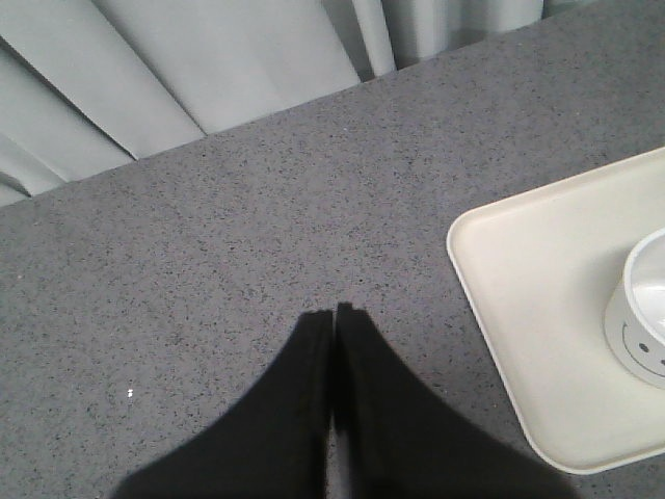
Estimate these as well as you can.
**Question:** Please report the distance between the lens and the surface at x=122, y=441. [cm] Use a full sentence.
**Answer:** The estimated depth of the surface at x=122, y=441 from the camera is 44.3cm.

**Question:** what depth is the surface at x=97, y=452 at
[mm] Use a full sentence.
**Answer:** The z-distance from the camera to the surface at x=97, y=452 is 443mm.

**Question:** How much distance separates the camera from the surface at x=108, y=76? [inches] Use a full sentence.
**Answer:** The surface at x=108, y=76 is at a depth of 19.1in.

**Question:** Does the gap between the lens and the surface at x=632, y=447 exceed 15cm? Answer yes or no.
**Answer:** Yes

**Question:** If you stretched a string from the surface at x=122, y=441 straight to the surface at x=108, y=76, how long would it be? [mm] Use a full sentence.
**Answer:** From the surface at x=122, y=441 to the surface at x=108, y=76 it is 331mm.

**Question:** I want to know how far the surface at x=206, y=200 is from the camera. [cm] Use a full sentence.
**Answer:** The surface at x=206, y=200 appears at a camera distance of 55.3cm.

